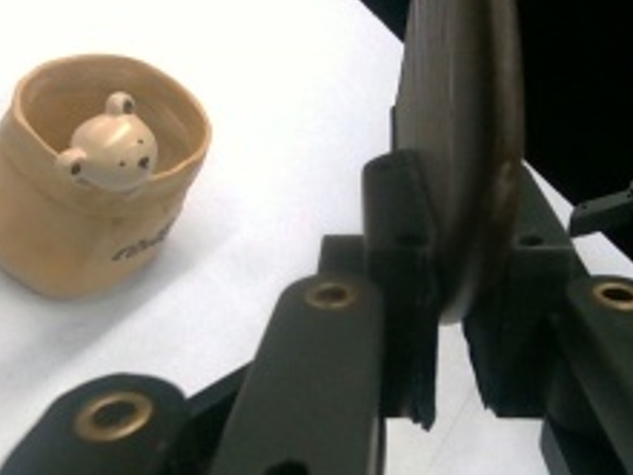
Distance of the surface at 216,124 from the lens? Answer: 0.404 m
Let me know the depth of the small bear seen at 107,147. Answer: 0.221 m
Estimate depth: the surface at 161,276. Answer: 0.320 m
